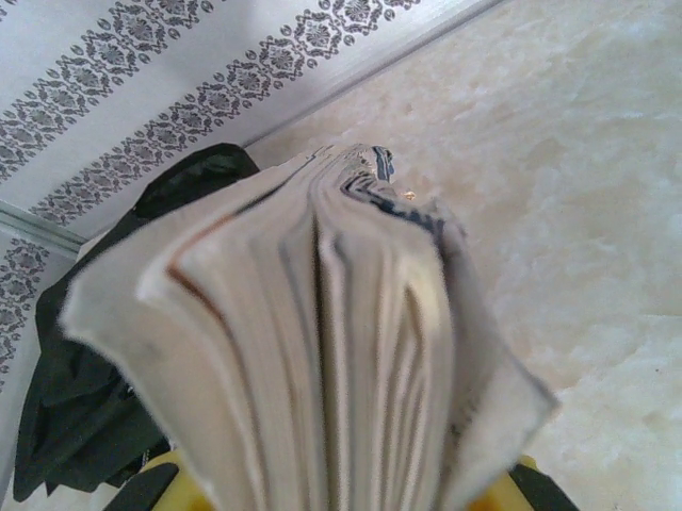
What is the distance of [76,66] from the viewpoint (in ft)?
1.826

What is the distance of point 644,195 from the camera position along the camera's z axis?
315 millimetres

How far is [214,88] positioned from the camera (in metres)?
0.597

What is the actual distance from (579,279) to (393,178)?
21.7 cm

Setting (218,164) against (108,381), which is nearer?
(108,381)

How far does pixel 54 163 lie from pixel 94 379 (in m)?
0.471

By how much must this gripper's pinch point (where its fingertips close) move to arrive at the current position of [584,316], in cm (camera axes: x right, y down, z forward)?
(17.7, 0.6, 21.1)

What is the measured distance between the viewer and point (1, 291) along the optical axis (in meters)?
0.764

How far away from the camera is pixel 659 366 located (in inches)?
10.60

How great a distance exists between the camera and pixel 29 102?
0.601 m

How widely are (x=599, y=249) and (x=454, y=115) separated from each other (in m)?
0.212

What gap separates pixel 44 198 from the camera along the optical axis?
78.0 cm

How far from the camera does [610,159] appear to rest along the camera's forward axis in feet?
1.115

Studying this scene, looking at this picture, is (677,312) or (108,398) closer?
(677,312)

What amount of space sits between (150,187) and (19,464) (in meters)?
0.353

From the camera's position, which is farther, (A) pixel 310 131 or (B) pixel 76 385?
(A) pixel 310 131

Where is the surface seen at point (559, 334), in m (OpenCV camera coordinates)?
(0.162, 0.055, 0.309)

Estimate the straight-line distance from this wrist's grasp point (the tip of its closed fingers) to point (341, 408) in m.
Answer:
0.039

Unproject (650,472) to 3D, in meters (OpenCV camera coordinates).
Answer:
(0.187, 0.129, 0.252)

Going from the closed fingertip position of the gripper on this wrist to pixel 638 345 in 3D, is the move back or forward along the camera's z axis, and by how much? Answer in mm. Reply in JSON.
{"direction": "forward", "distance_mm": 186}

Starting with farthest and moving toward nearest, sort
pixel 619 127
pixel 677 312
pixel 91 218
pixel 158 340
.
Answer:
pixel 91 218
pixel 619 127
pixel 677 312
pixel 158 340

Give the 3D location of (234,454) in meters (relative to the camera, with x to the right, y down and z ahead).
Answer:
(-0.015, 0.027, 0.057)

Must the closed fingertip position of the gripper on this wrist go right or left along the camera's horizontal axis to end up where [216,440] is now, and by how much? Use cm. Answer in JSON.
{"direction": "left", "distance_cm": 1.8}

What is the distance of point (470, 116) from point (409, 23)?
18.1cm

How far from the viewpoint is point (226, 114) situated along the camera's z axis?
0.637m

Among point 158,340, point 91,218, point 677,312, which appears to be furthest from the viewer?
point 91,218

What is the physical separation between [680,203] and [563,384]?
0.156m
